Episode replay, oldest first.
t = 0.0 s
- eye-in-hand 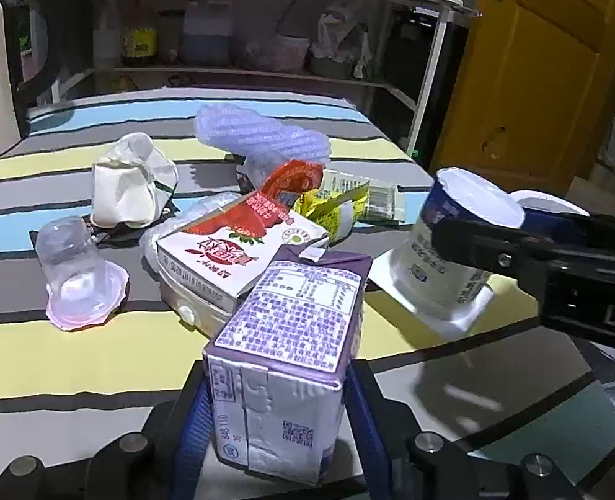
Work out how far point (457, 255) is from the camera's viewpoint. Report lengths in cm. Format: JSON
{"answer_cm": 15.1}
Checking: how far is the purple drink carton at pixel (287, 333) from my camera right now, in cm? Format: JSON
{"answer_cm": 10.5}
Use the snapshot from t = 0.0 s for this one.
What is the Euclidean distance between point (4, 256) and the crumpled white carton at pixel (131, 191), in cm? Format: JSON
{"answer_cm": 9.4}
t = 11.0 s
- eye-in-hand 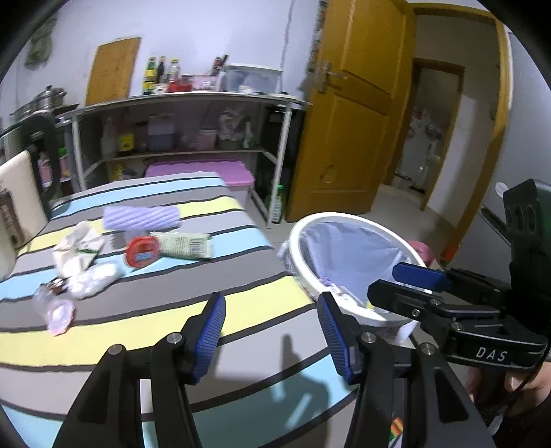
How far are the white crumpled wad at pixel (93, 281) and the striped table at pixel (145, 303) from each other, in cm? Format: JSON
{"answer_cm": 6.8}
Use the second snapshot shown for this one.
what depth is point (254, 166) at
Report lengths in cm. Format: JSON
{"answer_cm": 139.6}
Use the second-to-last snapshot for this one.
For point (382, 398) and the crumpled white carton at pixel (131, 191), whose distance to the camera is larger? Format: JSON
{"answer": "crumpled white carton at pixel (131, 191)"}
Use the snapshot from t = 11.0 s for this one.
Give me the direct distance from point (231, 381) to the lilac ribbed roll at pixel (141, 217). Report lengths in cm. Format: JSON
{"answer_cm": 21.8}
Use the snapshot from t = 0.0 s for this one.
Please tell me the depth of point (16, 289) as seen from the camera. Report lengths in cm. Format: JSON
{"answer_cm": 16.3}
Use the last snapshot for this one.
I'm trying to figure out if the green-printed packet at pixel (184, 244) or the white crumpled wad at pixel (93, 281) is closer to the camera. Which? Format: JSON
{"answer": "white crumpled wad"}
